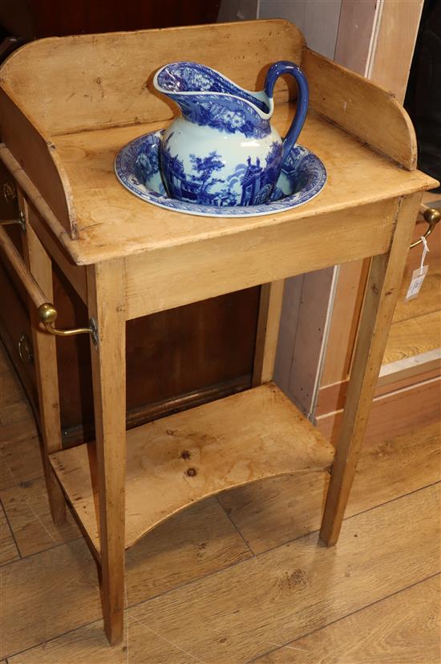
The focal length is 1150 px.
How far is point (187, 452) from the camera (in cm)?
262.7
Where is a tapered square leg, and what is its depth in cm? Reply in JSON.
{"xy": [110, 434], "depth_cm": 212.6}
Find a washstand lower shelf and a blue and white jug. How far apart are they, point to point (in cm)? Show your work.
Washstand lower shelf: at (197, 457), depth ≈ 261.7 cm
Blue and white jug: at (224, 135), depth ≈ 200.4 cm
Offset in the image plane ≈ 63.3 cm
Depth offset = 261.7 - 200.4 = 61.3 cm
Distance = √(offset in the image plane² + depth offset²) = √(63.3² + 61.3²) = 88.1 cm
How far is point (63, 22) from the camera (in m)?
2.494
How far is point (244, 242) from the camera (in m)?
2.028
